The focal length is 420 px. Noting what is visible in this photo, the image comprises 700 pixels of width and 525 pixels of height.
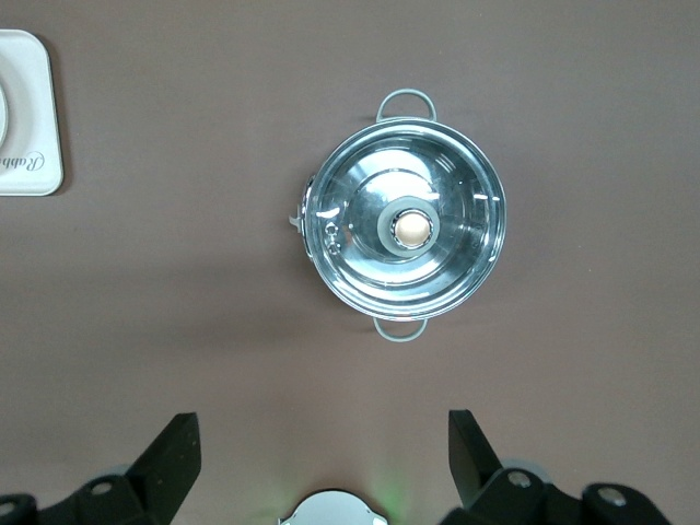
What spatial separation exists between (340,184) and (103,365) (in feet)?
1.567

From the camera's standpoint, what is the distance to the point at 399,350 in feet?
2.205

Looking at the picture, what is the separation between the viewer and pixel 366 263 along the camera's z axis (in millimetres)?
588

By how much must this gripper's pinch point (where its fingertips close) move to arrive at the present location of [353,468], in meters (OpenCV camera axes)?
(0.013, 0.285, 0.547)

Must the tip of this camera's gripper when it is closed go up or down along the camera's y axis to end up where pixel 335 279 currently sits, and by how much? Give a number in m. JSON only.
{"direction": "up", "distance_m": 0.041}

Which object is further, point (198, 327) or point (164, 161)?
point (198, 327)

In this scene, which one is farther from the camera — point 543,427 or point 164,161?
point 543,427

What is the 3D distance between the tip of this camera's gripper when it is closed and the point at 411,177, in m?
0.467

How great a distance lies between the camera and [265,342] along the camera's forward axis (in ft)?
2.181

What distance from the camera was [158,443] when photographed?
0.126m

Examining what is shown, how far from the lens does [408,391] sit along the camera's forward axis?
68.5cm

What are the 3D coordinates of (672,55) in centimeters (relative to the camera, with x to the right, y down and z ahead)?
(45.2, -29.6, 59.5)

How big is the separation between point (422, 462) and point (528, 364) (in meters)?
0.241

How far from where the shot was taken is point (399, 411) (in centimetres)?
69.2

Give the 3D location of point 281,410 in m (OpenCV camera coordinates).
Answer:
(-0.116, 0.238, 0.687)

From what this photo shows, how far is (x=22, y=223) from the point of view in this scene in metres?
0.620

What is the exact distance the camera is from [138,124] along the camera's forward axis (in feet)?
1.962

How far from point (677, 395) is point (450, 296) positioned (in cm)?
48.5

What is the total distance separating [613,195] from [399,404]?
461mm

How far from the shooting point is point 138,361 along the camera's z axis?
26.22 inches

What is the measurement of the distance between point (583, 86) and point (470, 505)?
2.191 ft

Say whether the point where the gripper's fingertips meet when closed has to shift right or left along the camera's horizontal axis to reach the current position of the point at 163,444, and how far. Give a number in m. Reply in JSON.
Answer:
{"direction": "left", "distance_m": 0.045}

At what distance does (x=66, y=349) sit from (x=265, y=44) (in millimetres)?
554

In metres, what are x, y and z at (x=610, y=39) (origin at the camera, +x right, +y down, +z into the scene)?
(0.363, -0.316, 0.590)

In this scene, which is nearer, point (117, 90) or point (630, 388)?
point (117, 90)
